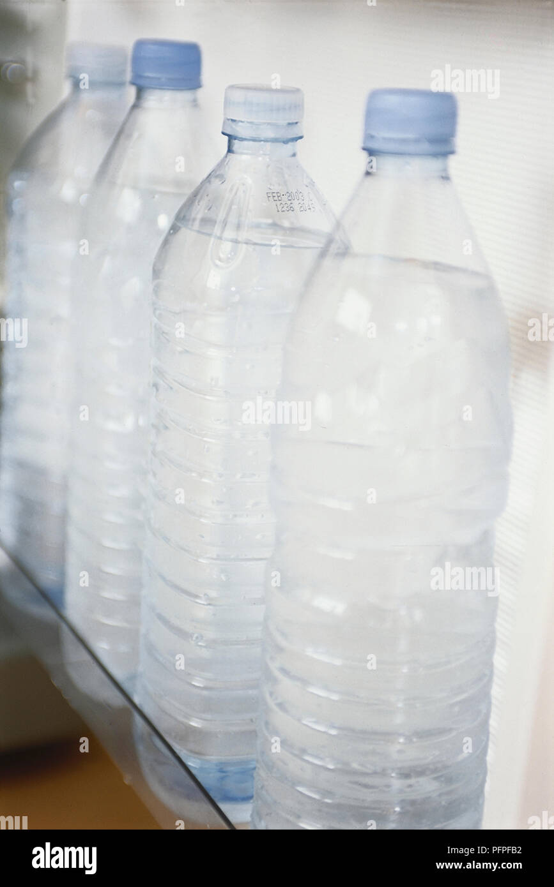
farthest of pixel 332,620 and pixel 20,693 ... Pixel 20,693
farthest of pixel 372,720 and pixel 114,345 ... Pixel 114,345
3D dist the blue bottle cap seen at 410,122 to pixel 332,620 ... 19.1 cm
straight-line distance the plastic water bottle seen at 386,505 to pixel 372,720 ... 8.6 cm
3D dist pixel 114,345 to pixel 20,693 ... 20.1 cm
